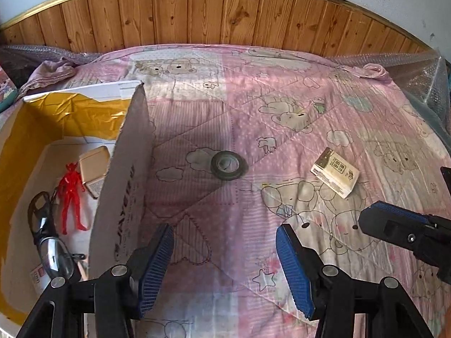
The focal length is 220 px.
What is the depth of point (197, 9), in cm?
45.3
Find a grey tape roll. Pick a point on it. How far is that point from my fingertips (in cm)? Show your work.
Where the fingertips would meet: pixel (224, 228), depth ~ 13.1 cm
Grey tape roll: pixel (227, 166), depth ~ 33.1 cm
Forward = object depth - fingertip depth = 33.1 - 13.1 = 20.0 cm
Right of the fingertips ~ 0.5 cm
Down from the fingertips ~ -4.2 cm
Straight-line distance = sqrt(forward**2 + right**2 + down**2) = sqrt(20.0**2 + 0.5**2 + (-4.2)**2) = 20.4 cm
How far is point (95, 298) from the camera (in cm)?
5.8
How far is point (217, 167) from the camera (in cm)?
32.7
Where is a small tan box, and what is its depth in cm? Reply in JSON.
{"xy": [94, 162], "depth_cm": 25.9}
